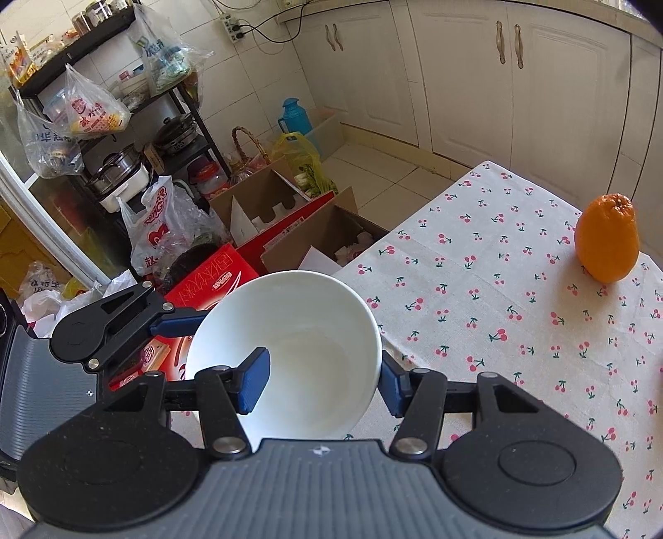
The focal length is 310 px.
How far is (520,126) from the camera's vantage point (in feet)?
2.41

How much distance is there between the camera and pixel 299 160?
121.0 cm

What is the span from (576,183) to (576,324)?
0.80 metres

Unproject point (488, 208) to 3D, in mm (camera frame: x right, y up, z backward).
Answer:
(202, 91, -326)

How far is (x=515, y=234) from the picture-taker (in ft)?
0.96

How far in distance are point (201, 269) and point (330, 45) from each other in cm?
123.8

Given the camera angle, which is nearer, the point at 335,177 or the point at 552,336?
the point at 552,336

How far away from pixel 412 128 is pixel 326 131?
49.5 cm

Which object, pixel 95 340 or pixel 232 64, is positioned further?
pixel 232 64

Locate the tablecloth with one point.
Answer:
(497, 290)

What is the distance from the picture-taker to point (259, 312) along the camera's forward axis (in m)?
0.17

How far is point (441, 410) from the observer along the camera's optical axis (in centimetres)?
7.0

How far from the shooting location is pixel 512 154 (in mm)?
836

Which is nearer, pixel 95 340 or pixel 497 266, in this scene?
pixel 95 340

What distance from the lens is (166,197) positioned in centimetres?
99.9

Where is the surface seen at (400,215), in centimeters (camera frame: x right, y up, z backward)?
(31.1, 27.1, -116.5)

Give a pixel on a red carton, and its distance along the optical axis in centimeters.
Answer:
(216, 277), 60.8 centimeters

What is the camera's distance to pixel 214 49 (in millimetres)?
1136

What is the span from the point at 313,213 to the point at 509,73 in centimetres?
74.3
